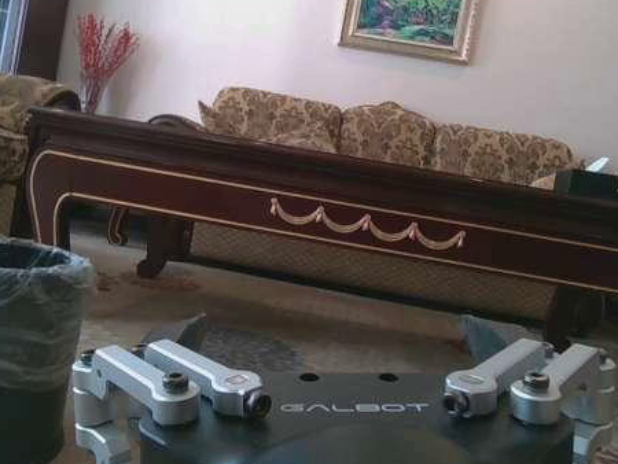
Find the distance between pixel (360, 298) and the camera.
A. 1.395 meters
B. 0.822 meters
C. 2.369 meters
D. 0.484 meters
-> C.
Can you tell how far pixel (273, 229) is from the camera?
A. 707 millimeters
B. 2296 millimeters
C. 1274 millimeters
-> C.
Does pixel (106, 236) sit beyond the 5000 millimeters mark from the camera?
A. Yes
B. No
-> B.
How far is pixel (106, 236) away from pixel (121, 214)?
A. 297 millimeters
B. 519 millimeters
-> A.
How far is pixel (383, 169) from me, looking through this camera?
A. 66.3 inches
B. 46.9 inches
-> B.
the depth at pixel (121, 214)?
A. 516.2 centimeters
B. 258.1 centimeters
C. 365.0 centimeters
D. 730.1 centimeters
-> B.
